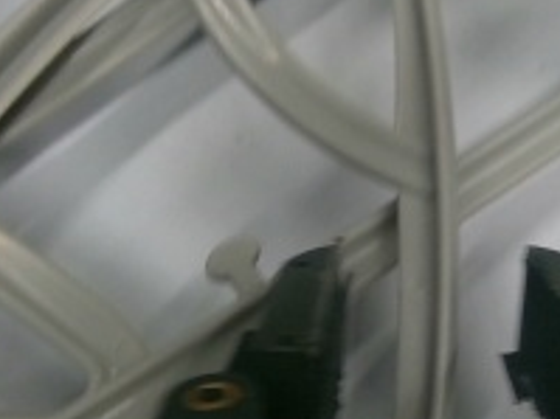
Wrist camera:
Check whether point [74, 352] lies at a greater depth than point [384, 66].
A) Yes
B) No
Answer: B
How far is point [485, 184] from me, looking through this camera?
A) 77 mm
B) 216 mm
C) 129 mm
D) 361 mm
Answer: C
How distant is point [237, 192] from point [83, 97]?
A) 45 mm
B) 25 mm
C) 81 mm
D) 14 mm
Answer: A
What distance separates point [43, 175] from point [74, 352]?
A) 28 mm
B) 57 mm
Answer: B
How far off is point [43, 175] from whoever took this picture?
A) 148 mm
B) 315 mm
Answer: A
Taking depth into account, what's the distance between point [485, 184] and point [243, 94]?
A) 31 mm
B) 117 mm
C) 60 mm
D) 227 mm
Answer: C
